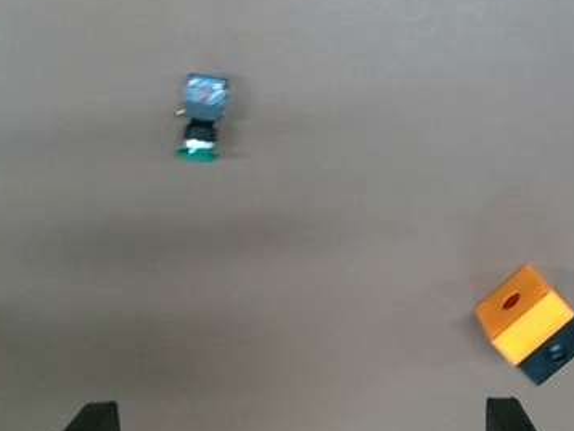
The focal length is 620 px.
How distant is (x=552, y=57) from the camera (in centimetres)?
55.2

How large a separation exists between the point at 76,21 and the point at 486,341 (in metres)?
0.507

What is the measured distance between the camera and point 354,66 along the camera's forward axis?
57.1cm

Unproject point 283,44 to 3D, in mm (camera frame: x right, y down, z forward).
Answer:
(-3, -158, 571)

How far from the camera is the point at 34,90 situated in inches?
23.70

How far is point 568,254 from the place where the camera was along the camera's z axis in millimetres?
601

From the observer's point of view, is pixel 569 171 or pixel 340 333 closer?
pixel 569 171

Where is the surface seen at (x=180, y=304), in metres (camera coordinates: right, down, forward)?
(-0.106, 0.090, 0.648)

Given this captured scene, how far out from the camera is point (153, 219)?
2.054 ft

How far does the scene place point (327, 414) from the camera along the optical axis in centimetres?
67.0

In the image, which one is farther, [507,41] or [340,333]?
[340,333]

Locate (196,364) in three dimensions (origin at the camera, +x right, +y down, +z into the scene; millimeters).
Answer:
(-92, 154, 665)

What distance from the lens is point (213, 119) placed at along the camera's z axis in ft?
1.877

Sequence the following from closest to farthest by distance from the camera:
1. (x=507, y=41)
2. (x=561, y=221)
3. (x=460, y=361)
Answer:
(x=507, y=41) → (x=561, y=221) → (x=460, y=361)

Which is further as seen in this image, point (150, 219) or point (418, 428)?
point (418, 428)

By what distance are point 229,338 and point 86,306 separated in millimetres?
148

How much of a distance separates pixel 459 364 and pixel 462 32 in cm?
33.5

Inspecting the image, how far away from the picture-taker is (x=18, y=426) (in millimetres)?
700

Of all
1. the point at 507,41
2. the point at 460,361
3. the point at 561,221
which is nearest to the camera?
the point at 507,41

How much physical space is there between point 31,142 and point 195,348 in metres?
0.260

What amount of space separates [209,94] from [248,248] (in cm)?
15.8

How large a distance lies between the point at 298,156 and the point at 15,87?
274mm

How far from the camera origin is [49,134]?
612 millimetres
